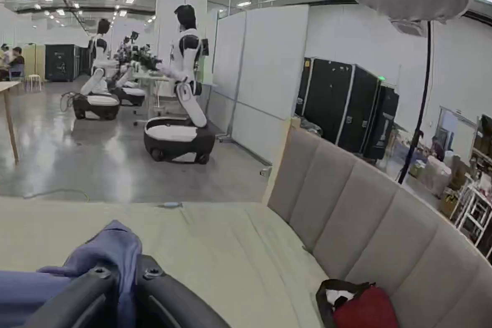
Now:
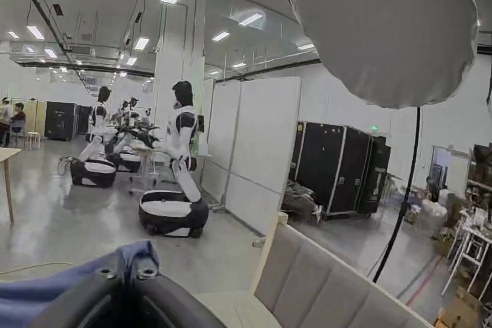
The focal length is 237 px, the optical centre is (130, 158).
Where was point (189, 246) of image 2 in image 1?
[196, 172]
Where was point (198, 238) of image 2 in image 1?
[205, 164]
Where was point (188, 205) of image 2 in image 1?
[194, 129]
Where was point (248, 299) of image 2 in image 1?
[262, 210]
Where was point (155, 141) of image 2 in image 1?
[158, 63]
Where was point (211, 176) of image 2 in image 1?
[217, 106]
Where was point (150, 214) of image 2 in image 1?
[156, 139]
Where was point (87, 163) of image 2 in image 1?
[89, 97]
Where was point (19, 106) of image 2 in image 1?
[17, 50]
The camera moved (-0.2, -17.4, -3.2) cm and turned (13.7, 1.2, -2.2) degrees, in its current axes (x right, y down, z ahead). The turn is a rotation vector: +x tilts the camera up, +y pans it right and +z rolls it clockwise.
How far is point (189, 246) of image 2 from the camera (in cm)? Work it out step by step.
In image 1: (196, 172)
Lens distortion: too large to triangulate
Depth by eye: about 212.7 cm
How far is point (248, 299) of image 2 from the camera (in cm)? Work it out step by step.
In image 1: (262, 210)
Lens distortion: too large to triangulate
Depth by eye: about 80.8 cm
